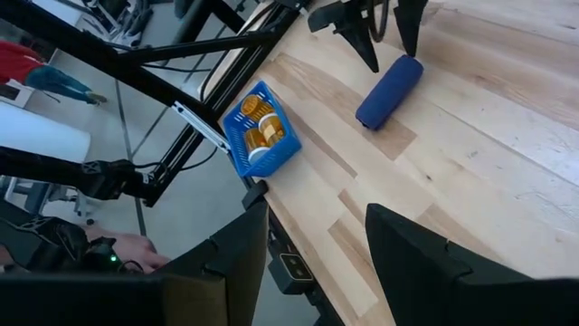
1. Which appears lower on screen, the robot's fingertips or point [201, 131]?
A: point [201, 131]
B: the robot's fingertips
B
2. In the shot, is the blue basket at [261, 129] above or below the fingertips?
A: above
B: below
A
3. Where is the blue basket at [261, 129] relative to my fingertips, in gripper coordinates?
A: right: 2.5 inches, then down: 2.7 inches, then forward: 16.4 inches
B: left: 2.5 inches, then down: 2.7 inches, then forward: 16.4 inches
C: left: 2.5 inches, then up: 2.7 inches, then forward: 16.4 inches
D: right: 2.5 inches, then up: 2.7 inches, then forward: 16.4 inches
B
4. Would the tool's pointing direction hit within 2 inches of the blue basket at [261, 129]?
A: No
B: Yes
A
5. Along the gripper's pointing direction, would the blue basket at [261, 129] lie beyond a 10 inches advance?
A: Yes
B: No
A
